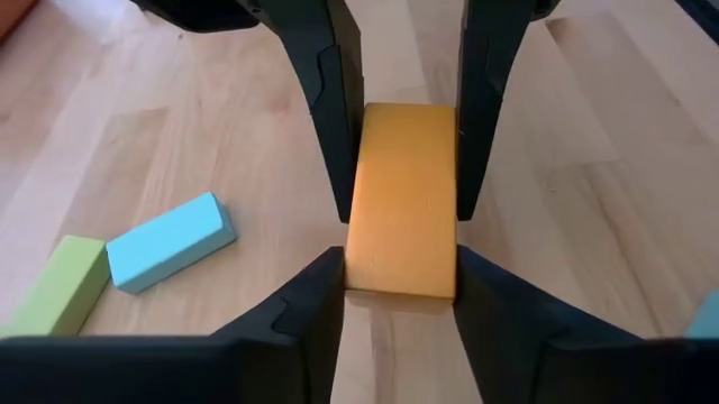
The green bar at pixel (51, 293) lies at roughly 0.180 meters from the camera.
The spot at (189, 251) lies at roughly 0.186 meters from the camera.
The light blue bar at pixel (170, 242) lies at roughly 0.187 meters from the camera.
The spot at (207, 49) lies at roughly 0.306 meters from the camera.
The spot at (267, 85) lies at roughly 0.270 meters from the camera.
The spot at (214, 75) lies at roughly 0.286 meters from the camera.
